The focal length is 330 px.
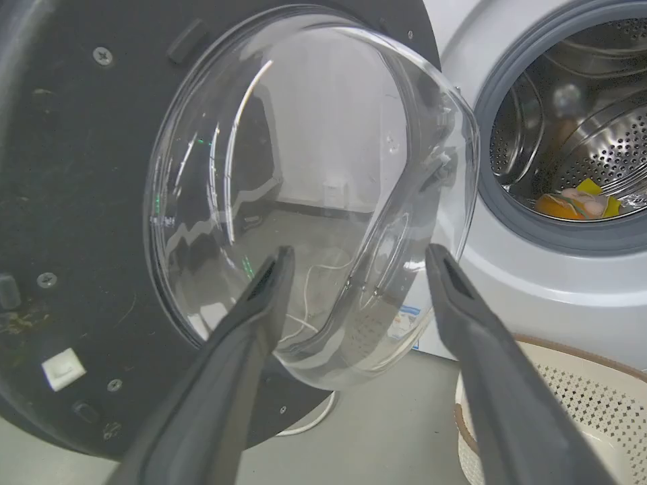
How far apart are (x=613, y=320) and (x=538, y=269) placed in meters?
0.136

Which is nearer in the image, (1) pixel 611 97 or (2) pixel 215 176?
(2) pixel 215 176

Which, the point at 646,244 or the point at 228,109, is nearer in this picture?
the point at 228,109

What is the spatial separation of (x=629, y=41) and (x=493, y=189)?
43.1cm

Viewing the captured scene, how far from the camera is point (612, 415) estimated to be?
1.584 ft

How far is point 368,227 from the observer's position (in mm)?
241

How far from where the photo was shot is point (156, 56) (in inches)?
6.84

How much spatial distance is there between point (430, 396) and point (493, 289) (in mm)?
257

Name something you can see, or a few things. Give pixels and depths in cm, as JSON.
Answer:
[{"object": "door", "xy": [35, 203], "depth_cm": 15.9}]

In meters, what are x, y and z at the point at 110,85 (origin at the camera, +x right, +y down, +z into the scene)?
(-0.102, -0.075, 0.165)

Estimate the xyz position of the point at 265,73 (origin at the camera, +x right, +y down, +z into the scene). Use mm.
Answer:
(-35, -102, 200)

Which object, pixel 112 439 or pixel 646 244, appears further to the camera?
pixel 646 244

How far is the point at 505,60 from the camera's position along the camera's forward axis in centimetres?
37.7

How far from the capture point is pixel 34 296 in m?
0.168

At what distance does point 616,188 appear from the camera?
0.604 meters

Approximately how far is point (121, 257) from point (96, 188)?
0.039 meters

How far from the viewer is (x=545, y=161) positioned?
726 mm

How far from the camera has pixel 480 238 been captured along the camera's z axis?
51.2 cm
